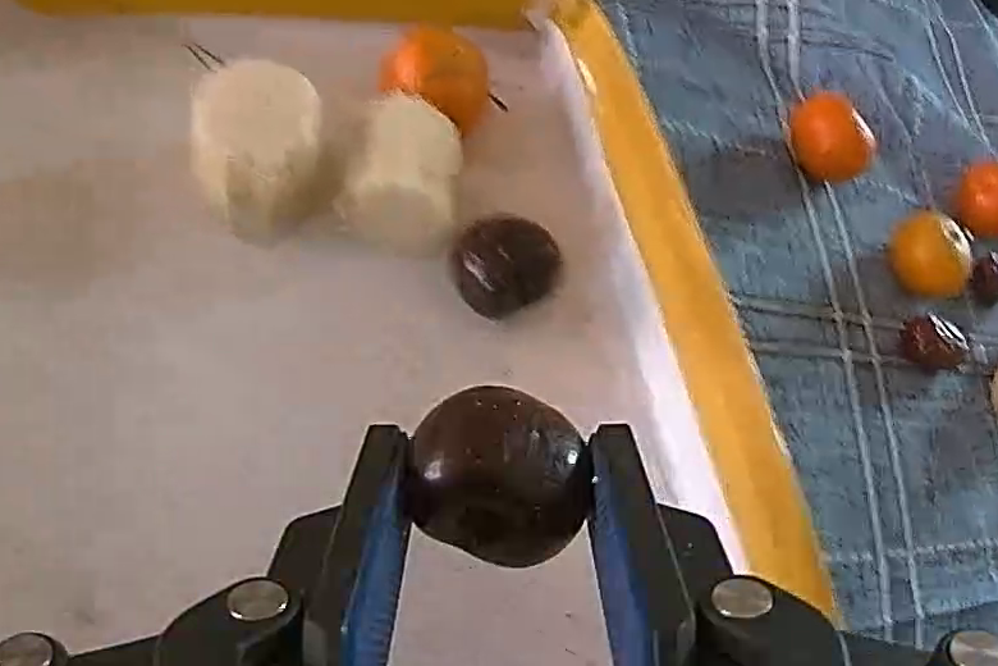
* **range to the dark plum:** 4 inches
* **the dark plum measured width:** 1 inch
